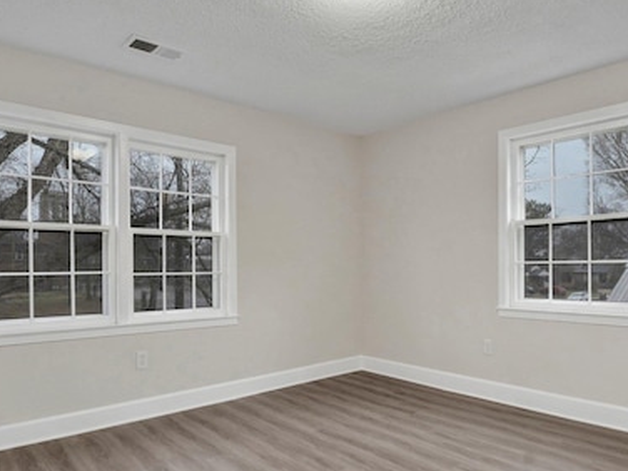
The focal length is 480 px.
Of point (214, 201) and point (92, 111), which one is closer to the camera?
point (92, 111)

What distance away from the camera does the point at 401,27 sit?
123 inches

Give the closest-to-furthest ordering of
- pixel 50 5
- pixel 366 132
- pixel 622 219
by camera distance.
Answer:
pixel 50 5
pixel 622 219
pixel 366 132

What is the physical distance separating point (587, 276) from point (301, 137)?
9.84 feet

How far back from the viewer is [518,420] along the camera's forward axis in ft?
11.7

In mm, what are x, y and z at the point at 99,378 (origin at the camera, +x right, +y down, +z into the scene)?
(-1627, 1100, 3631)

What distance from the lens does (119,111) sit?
3914 millimetres

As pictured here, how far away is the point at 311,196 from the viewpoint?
5.12 m

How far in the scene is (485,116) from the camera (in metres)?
4.39

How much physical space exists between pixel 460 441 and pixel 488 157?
2496 mm

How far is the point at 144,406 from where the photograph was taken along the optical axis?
3.79 metres

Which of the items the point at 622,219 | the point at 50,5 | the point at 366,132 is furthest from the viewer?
the point at 366,132

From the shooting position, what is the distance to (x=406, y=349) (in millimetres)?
4947

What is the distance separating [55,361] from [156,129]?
1960 millimetres

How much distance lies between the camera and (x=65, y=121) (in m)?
3.65

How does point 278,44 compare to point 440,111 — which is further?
point 440,111

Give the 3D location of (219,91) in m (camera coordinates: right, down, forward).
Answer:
(-0.79, -1.21, 4.25)

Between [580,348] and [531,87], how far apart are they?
2.18 m

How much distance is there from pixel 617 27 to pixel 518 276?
6.52ft

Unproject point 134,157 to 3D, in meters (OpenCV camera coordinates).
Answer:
(-1.45, -0.61, 4.04)

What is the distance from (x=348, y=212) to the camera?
5.48 meters

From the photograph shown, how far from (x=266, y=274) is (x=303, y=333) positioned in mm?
767

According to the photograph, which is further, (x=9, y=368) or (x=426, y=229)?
(x=426, y=229)
